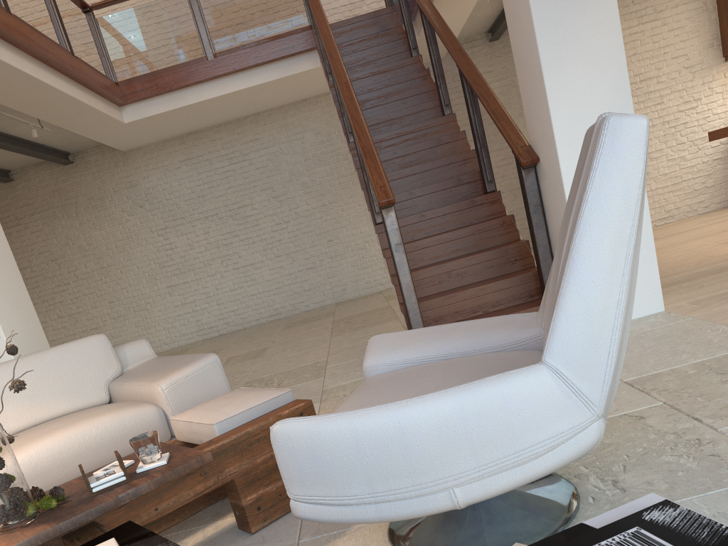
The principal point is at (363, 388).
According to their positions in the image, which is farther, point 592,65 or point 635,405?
point 592,65

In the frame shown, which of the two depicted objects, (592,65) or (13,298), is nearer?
(592,65)

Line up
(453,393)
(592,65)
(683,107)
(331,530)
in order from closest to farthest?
(453,393), (331,530), (592,65), (683,107)

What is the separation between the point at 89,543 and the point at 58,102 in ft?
19.6

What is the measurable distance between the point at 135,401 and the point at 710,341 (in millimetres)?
2805

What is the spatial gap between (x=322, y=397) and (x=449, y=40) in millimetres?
3061

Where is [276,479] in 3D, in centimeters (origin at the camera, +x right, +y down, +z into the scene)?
(-32, 33, 223)

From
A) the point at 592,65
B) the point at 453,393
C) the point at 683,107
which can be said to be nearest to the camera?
the point at 453,393

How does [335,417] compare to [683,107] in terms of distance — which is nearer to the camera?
[335,417]

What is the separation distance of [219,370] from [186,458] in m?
1.26

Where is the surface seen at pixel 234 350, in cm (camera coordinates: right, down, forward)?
(-151, -45, 726)

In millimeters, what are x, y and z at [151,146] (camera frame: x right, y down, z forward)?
(-3019, -3437, 8787)

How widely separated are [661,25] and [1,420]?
7.96m

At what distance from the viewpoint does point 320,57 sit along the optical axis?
676cm

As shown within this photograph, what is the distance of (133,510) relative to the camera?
1.90 m

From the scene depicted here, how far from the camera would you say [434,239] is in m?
4.57

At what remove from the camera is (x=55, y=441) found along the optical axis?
8.64 feet

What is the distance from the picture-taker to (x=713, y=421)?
2060 millimetres

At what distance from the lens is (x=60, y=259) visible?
29.9 feet

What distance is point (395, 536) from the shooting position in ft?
6.08

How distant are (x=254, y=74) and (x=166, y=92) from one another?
1060 mm

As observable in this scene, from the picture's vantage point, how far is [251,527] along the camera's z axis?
2166 mm

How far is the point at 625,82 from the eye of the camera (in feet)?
10.9
